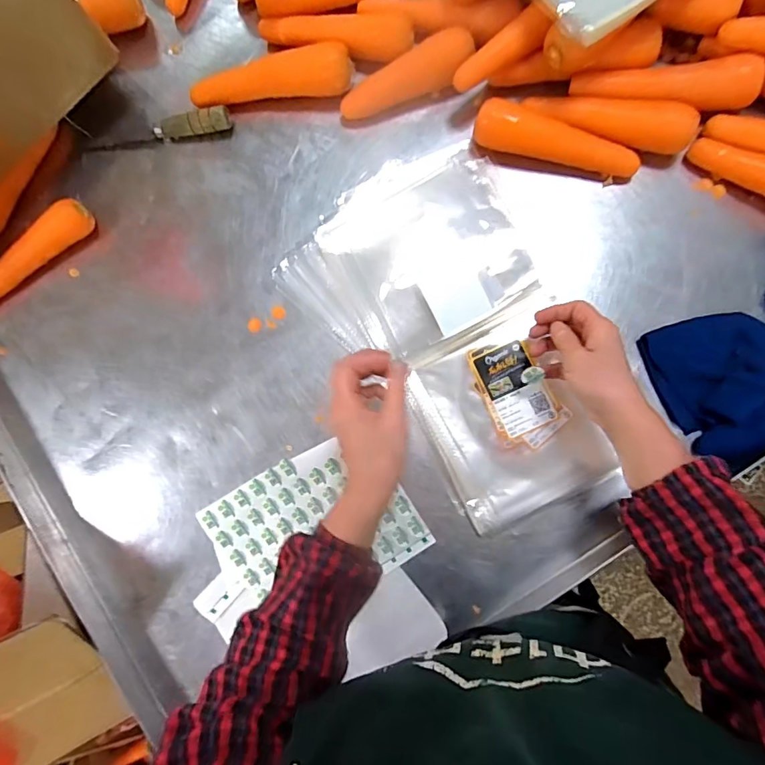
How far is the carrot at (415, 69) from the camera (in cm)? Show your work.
Edges: (343, 120), (473, 38)
True size parallel to the image plane ≈ 18.4 cm
Size in pixels = √((473 − 343)² + (120 − 38)²) = 154 px
Focal length ≈ 460 px
Depth = focal length × true size ÷ size in pixels = 460 × 18.4 ÷ 154 = 55.0 cm
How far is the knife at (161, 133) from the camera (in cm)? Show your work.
Edges: (88, 145), (234, 124)
True size parallel to the image plane ≈ 18.6 cm
Size in pixels = √((234 − 88)² + (145 − 124)²) = 148 px
Depth = focal length × true size ÷ size in pixels = 460 × 18.6 ÷ 148 = 57.8 cm
